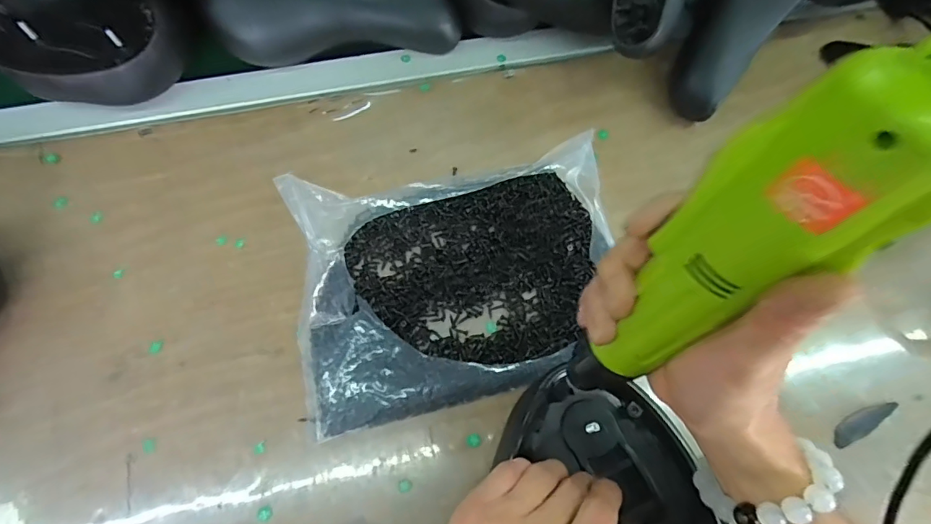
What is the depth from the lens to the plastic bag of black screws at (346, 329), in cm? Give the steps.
Edges: (305, 287), (614, 240)
Physical size parallel to the image plane ≈ 26.3 cm
Size in pixels = √((614 - 305)² + (287 - 240)²) = 313 px
Focal length ≈ 480 px
Distance from the camera = focal length · physical size / size in pixels = 480 · 26.3 / 313 = 40.3 cm
